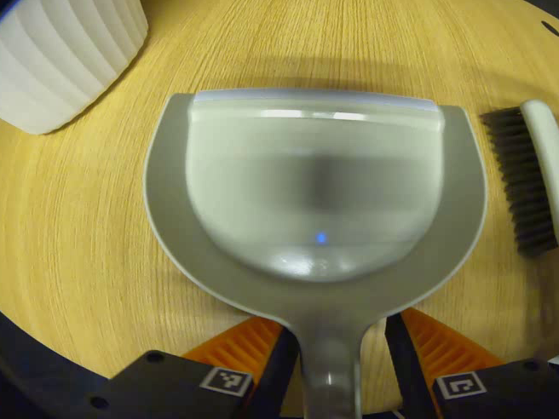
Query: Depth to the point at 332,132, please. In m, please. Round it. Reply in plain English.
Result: Along the camera's viewing axis, the point at 332,132 is 0.14 m out.
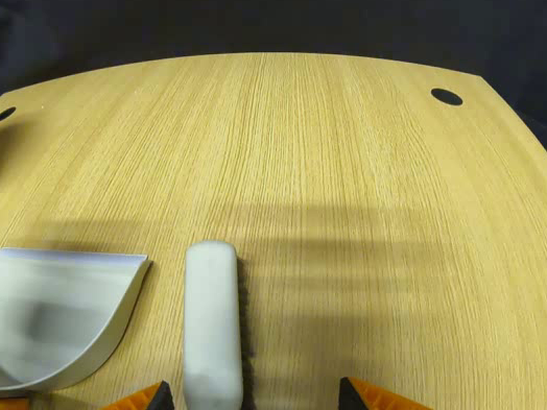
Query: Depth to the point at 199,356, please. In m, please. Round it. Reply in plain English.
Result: Along the camera's viewing axis, the point at 199,356 is 0.18 m out.
